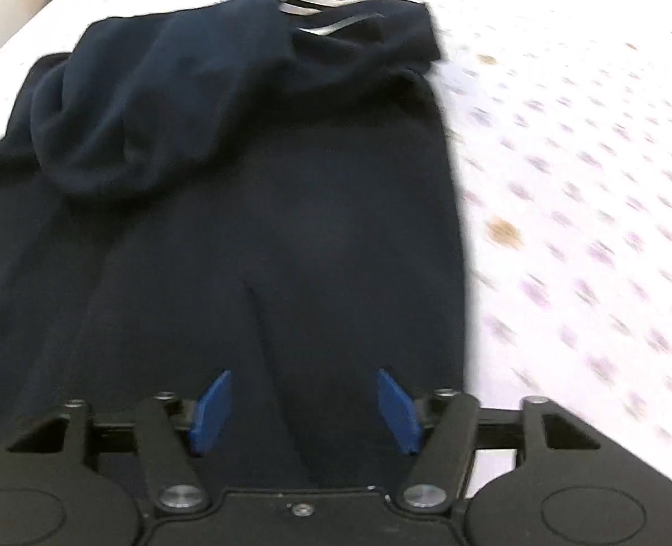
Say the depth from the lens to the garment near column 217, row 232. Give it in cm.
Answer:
I'd estimate 24.3 centimeters.
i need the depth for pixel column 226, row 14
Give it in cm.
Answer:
That's 31.7 centimeters.
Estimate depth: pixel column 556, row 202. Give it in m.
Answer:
Approximately 0.256 meters.
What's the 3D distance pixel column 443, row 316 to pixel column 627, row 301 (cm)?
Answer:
Looks like 13.0 centimeters.
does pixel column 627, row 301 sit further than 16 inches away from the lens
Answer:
no
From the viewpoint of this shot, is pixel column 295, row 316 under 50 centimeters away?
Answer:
yes
